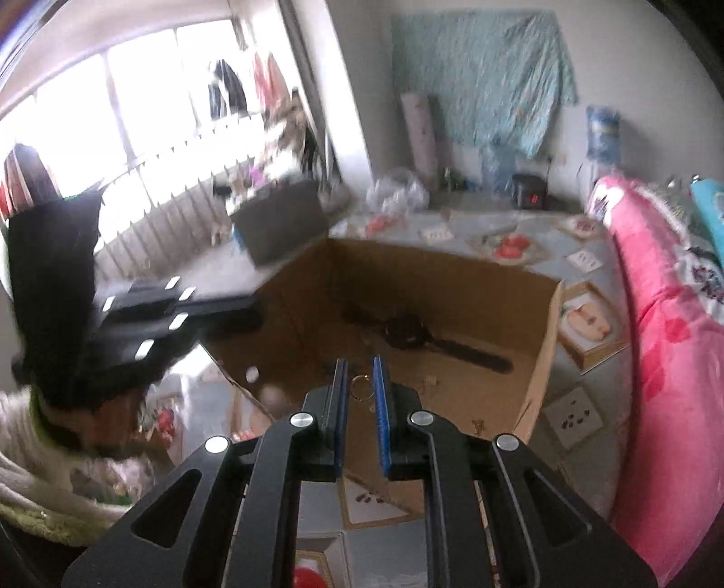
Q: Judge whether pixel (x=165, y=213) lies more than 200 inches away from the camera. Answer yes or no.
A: no
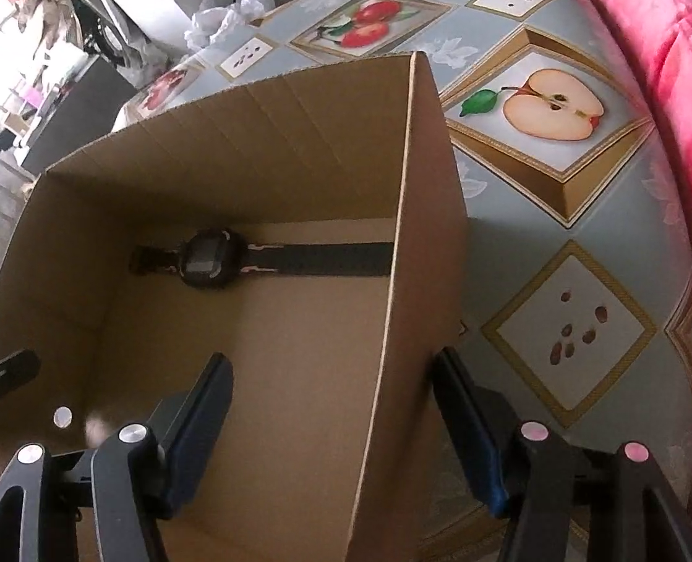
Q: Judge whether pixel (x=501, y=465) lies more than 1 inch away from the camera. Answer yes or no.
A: yes
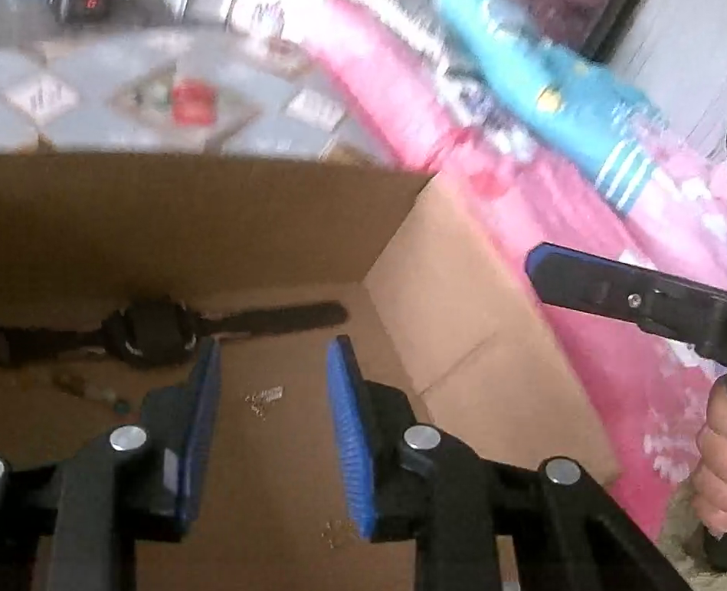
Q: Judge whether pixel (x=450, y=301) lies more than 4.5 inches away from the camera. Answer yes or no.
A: yes
